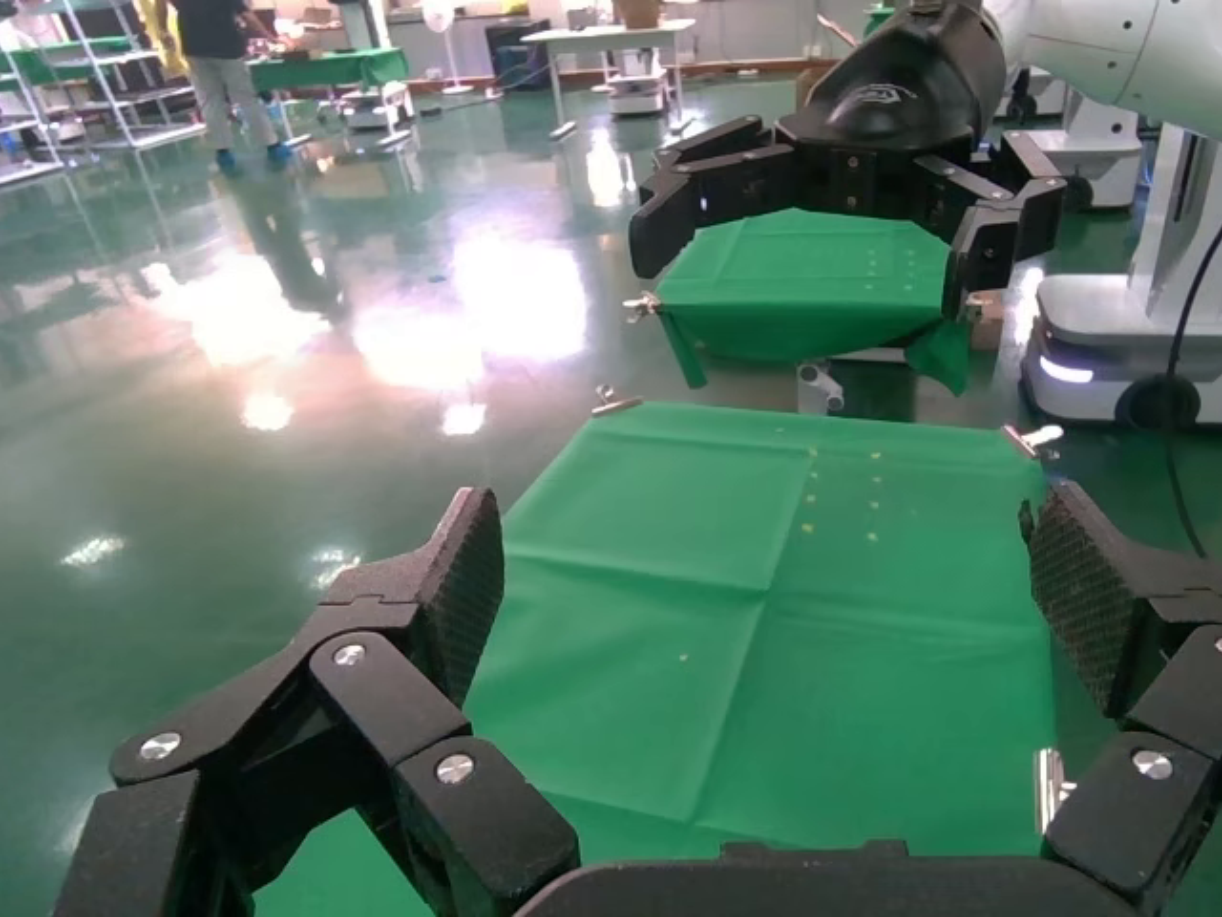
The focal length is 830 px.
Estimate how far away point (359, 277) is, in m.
3.603
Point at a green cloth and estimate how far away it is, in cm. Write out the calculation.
Location: (358, 67)
Edge pixels: (253, 76), (407, 65)
Span in the image = sqrt((407 - 253)^2 + (76 - 65)^2) = 154 px
True span: about 102.2 cm
Depth = focal length * true span / span in the image = 830 * 102.2 / 154 = 550.8 cm
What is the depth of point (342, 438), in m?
2.484
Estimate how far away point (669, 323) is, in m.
1.545
